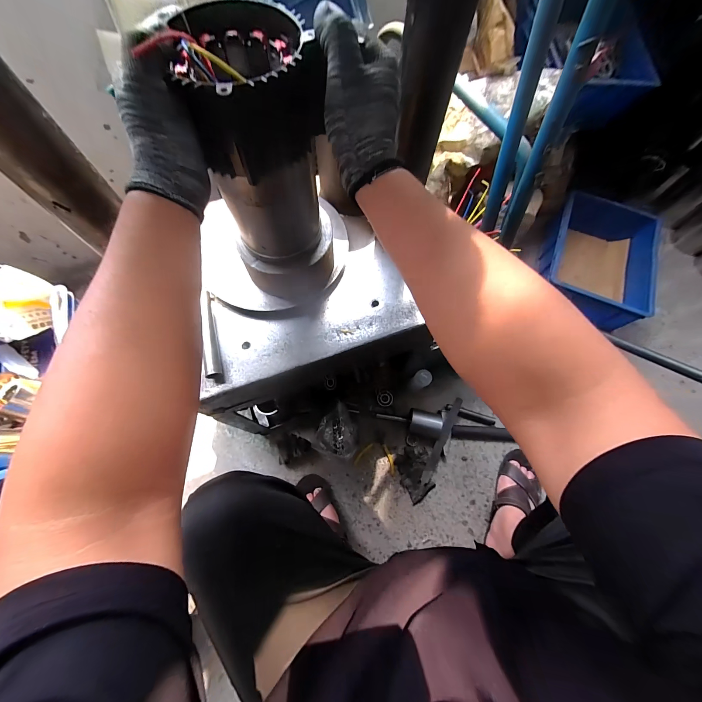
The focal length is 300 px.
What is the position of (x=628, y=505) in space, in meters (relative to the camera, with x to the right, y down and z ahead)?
(0.159, 0.089, 0.175)

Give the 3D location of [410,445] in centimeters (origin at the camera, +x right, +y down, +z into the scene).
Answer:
(16.9, 27.2, 87.2)

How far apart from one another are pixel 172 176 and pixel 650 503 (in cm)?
40.4

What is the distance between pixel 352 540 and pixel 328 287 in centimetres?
65.9

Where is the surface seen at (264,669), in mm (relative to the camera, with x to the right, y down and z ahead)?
(-98, 362, 346)

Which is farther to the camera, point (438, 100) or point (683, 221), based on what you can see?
point (683, 221)

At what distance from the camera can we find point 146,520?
0.201 metres

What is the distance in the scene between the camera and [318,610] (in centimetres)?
37.7

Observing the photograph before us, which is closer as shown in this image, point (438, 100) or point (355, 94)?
point (355, 94)

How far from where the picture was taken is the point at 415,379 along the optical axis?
84.1 cm

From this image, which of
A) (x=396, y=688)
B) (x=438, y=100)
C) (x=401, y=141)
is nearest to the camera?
(x=396, y=688)

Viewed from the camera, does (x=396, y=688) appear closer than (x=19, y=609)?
No

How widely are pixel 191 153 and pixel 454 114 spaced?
0.612m

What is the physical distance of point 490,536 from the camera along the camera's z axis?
0.771 metres

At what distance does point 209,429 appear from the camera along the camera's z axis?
0.862 metres

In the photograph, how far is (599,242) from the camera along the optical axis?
1154 millimetres

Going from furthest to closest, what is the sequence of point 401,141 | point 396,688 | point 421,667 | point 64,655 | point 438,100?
point 401,141, point 438,100, point 421,667, point 396,688, point 64,655

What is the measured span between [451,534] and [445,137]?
37.28 inches

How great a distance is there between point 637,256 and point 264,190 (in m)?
1.280

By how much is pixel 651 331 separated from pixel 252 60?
4.500 feet

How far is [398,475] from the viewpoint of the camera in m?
0.839

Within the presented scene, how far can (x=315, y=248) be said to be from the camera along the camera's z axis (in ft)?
1.474

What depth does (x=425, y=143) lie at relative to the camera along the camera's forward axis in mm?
391
